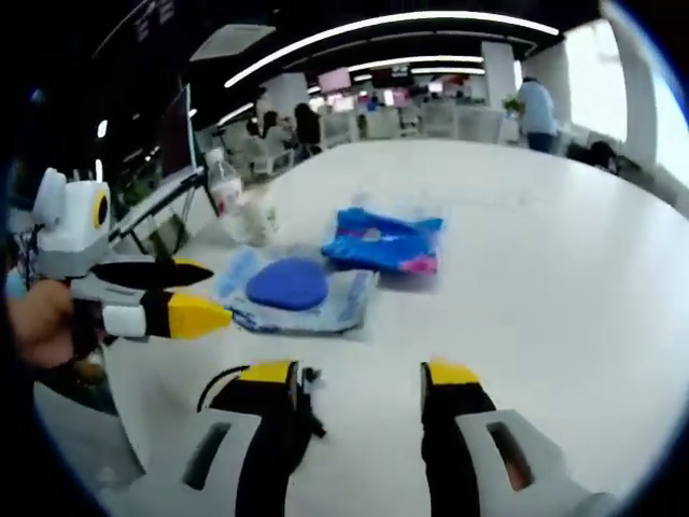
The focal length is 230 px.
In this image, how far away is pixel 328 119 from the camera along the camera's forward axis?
7.643 ft

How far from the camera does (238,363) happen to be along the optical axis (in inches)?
7.51

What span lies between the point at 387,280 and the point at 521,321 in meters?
0.151

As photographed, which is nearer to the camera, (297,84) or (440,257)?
(440,257)

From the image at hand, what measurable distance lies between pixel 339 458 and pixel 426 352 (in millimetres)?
111

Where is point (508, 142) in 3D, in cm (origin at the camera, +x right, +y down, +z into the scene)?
(290.7, -226.6, 315.8)

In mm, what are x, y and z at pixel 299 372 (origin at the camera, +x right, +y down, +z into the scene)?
(-48, 95, 178)

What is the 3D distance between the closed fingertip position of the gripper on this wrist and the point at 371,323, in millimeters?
80

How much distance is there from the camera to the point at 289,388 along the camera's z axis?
77 millimetres

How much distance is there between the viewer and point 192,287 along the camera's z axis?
1.013 ft

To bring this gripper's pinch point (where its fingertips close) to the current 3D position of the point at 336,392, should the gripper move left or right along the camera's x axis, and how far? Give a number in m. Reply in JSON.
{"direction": "left", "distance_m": 0.026}

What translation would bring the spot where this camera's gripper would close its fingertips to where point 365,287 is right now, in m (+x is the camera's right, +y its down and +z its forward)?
(-0.001, -0.031, 0.092)

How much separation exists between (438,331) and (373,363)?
0.064 m

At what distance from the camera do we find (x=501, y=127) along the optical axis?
1215 mm

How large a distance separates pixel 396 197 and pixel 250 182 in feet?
13.617

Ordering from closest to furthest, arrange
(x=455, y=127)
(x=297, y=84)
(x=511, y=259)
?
(x=511, y=259) < (x=455, y=127) < (x=297, y=84)

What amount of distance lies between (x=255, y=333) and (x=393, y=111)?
3.568 m

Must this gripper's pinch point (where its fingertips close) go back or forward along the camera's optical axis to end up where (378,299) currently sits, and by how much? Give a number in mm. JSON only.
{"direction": "forward", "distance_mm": 102}

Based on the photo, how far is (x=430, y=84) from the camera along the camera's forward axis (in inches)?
160.89

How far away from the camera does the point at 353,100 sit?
2786 millimetres

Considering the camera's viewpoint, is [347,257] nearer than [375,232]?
Yes

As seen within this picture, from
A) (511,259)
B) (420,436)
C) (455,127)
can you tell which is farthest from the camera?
(455,127)

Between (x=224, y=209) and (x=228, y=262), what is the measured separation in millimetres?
92

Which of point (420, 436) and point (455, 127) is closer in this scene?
point (420, 436)

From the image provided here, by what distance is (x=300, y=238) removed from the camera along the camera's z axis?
35.3 centimetres

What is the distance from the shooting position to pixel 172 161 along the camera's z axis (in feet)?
1.518

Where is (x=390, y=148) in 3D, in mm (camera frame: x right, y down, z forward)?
(130, -425, 769)
